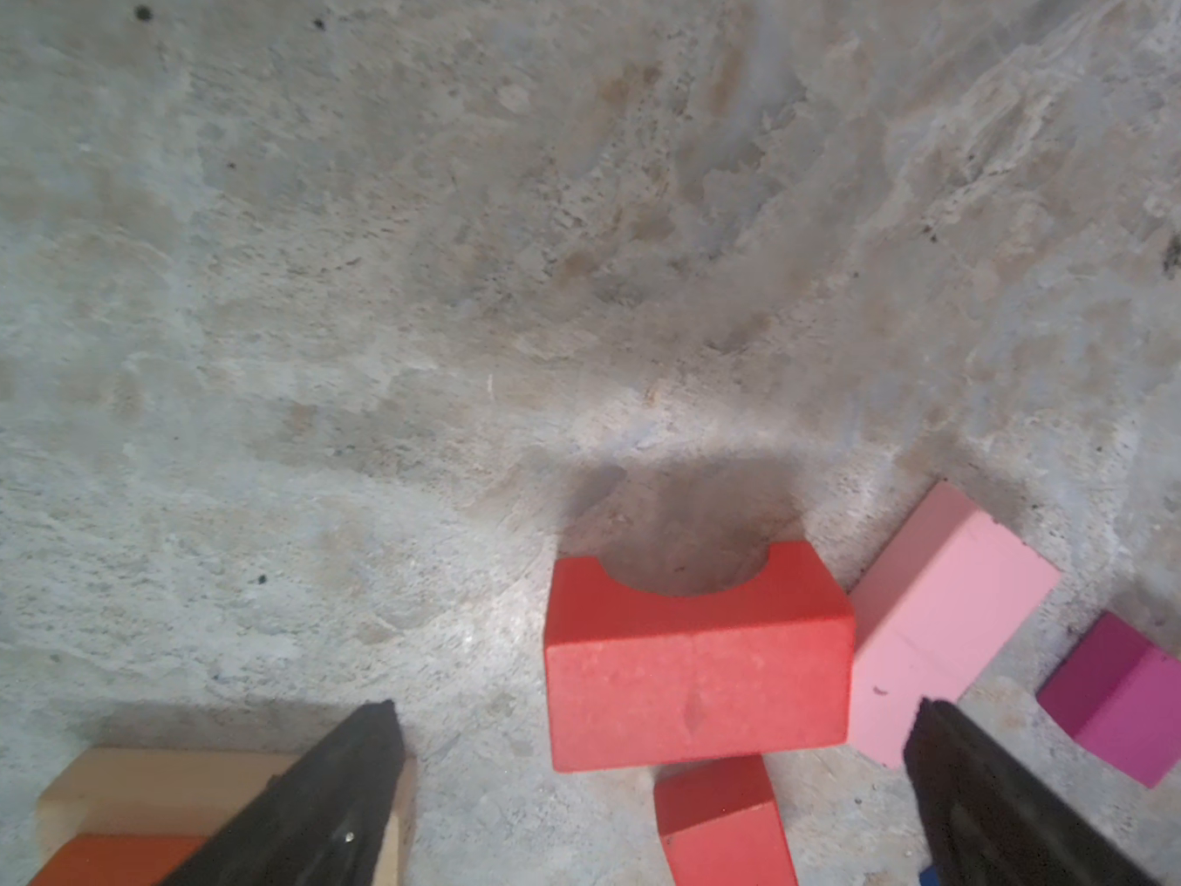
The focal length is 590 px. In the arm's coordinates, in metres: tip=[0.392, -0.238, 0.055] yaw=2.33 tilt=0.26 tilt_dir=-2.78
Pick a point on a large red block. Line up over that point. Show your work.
Large red block: pixel (705, 677)
Where the gripper would land: (644, 648)
Error right in the picture ≈ 0.011 m
Error up in the picture ≈ -0.007 m
Picture right, in the arm's axes = (cos(yaw), sin(yaw)) = (cos(2.33), sin(2.33)) = (-0.688, 0.725)
Picture up, in the arm's axes = (-sin(yaw), cos(yaw)) = (-0.725, -0.688)
Move = error right · picture right + error up · picture up = 0.011 · (-0.688, 0.725) + (-0.007) · (-0.725, -0.688) = (-0.002, 0.013) m
New position = tip + move = (0.392, -0.238) + (-0.002, 0.013) = (0.390, -0.225) m
Distance to move = √((-0.002)² + 0.013²) = 0.013 m
Lined up before moving (within 0.02 m)? 0.013 < 0.02, so yes
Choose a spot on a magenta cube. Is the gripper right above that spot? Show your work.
Magenta cube: pixel (1123, 698)
Where the gripper would land: (644, 648)
Error right in the picture ≈ 0.117 m
Error up in the picture ≈ -0.029 m
Picture right, in the arm's axes = (cos(yaw), sin(yaw)) = (cos(2.33), sin(2.33)) = (-0.688, 0.725)
Picture up, in the arm's axes = (-sin(yaw), cos(yaw)) = (-0.725, -0.688)
Move = error right · picture right + error up · picture up = 0.117 · (-0.688, 0.725) + (-0.029) · (-0.725, -0.688) = (-0.059, 0.105) m
New position = tip + move = (0.392, -0.238) + (-0.059, 0.105) = (0.333, -0.133) m
Distance to move = √((-0.059)² + 0.105²) = 0.120 m
Lined up (within 0.02 m)? 0.120 ≥ 0.02, so no
